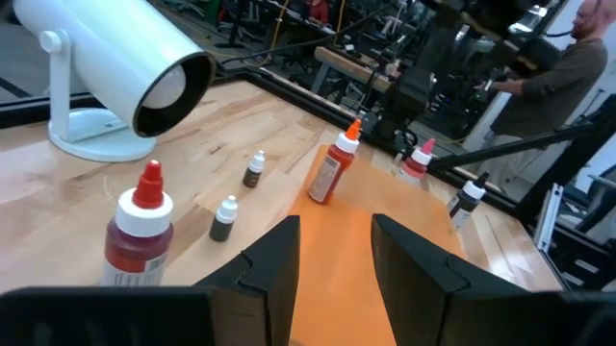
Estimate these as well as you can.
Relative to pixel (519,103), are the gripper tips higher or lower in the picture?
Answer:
lower
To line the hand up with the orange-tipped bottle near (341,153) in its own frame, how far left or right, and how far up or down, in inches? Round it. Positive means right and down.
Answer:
[1, 2]
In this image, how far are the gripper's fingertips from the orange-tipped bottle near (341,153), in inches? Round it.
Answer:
11
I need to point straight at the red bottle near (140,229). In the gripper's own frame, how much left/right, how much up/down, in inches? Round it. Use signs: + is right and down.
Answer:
[-4, 1]
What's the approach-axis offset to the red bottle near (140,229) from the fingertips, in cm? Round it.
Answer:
5
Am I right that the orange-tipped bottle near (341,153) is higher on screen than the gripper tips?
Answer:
yes
